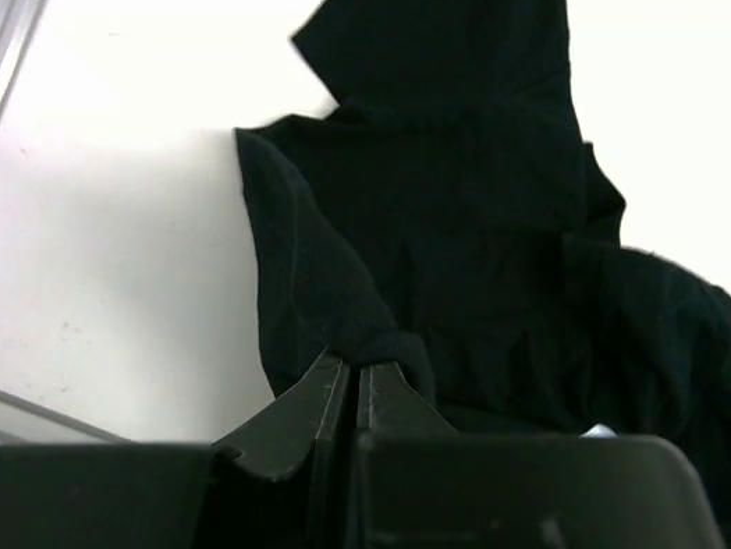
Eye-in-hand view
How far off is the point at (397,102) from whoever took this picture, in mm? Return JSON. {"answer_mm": 390}
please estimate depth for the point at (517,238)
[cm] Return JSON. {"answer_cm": 39.1}
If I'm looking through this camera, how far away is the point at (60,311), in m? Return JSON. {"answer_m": 0.393}
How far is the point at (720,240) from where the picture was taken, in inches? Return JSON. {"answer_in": 16.1}
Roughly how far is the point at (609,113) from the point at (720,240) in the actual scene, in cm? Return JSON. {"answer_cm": 13.1}
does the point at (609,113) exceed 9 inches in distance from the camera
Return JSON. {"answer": true}
